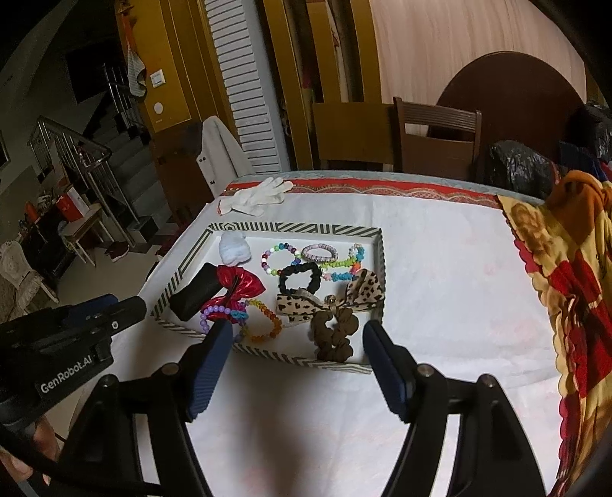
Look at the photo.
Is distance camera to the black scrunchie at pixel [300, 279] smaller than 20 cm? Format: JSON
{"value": false}
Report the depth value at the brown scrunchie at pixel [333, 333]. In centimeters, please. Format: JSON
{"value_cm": 27}
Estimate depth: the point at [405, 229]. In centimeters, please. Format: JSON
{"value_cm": 41}
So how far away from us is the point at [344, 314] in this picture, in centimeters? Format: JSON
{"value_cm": 29}
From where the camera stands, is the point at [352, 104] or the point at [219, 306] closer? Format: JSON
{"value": "point at [219, 306]"}
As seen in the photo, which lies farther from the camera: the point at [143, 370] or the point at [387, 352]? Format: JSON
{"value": "point at [143, 370]"}
